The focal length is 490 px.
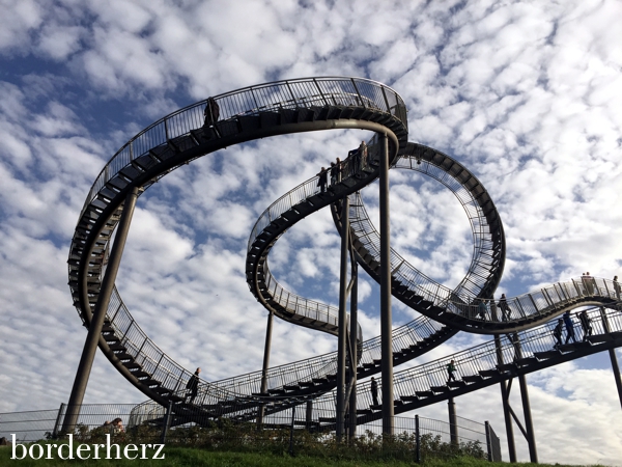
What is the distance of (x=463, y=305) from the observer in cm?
2084

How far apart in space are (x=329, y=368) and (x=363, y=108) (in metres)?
10.9

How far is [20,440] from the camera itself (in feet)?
42.6

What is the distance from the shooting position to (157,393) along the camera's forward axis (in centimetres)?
1942

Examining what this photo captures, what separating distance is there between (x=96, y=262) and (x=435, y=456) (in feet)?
46.2

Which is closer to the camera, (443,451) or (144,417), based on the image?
(443,451)

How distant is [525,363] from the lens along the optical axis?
58.9ft

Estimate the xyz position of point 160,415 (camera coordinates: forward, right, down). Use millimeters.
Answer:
(15711, -4847, 5846)

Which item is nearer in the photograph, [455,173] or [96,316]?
[96,316]

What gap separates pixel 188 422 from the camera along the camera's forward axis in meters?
13.0

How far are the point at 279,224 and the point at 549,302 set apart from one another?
40.8ft

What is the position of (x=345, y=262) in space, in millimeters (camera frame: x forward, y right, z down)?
(19484, 1384, 1136)

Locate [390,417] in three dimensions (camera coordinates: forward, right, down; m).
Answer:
(12.84, 2.08, 4.83)

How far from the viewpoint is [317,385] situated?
68.7ft

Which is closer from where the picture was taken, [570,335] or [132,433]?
[132,433]

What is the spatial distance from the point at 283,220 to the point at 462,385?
30.9 ft

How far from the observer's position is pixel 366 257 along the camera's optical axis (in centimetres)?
2181

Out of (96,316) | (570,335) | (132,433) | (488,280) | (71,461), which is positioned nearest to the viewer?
(71,461)

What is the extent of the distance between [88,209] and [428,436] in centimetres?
1360

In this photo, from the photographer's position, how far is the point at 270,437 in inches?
473

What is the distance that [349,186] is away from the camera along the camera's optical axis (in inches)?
757

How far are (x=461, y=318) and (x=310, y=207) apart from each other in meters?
7.91

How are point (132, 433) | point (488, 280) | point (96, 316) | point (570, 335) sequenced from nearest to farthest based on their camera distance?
point (132, 433)
point (96, 316)
point (570, 335)
point (488, 280)
